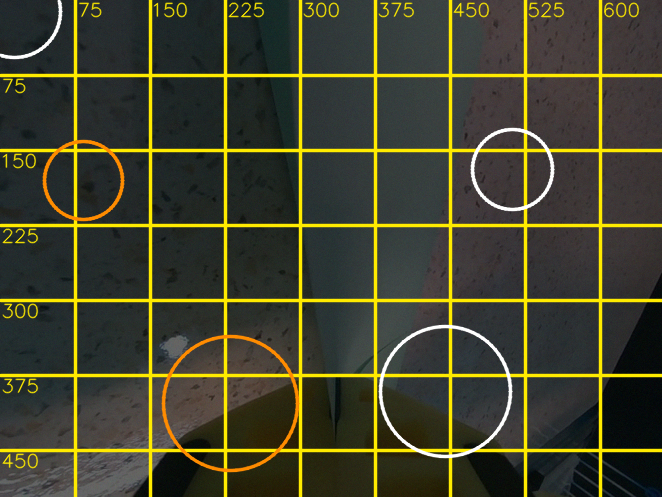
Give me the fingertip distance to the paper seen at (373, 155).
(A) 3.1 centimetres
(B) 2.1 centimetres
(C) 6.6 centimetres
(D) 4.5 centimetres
C
